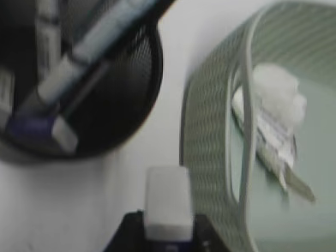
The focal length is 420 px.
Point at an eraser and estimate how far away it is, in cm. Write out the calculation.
Location: (168, 191)
Endpoints: (168, 166), (168, 241)
Apparent size = 241 - 166 = 75 px
Actual size ≈ 2.0 cm
Depth = focal length · actual size / apparent size = 420 · 2.0 / 75 = 11.2 cm
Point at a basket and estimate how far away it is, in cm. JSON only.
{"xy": [211, 156], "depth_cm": 22.6}
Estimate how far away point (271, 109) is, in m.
0.297
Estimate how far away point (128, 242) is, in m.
0.098
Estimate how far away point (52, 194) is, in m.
0.252
